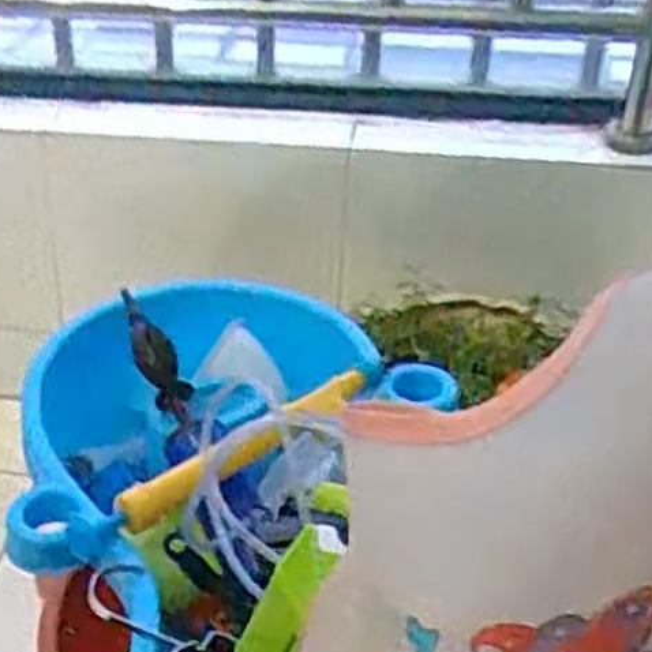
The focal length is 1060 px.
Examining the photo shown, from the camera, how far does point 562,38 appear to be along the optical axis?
1016mm

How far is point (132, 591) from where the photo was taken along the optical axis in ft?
1.975

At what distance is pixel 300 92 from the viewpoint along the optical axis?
1127 mm

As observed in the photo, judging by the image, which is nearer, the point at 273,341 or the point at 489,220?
the point at 273,341

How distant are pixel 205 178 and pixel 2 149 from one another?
23.6cm

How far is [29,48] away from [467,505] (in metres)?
1.025

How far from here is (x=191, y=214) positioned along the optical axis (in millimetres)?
1249

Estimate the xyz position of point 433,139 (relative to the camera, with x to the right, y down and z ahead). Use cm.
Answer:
(11.1, -19.5, 114.4)

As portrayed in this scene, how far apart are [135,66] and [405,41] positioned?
0.324 metres

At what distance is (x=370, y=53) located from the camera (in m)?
1.080

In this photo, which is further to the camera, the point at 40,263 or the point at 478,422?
the point at 40,263

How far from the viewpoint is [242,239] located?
126.6 centimetres

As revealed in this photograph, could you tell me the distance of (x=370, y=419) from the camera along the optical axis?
0.995 ft

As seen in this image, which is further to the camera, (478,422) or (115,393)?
(115,393)

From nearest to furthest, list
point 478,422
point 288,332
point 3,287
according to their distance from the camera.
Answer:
point 478,422, point 288,332, point 3,287

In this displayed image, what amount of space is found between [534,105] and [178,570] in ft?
2.287

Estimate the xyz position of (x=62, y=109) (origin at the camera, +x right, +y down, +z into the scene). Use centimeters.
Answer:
(-29.8, -24.4, 119.4)

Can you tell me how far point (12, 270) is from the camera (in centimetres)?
124.8

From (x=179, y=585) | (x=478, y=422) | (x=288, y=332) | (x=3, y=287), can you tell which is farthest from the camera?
(x=3, y=287)

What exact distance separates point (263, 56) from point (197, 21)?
0.077m

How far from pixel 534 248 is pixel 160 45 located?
484 mm

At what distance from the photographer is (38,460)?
27.41 inches

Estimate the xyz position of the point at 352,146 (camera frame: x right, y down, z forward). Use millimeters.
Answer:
(27, -191, 1155)
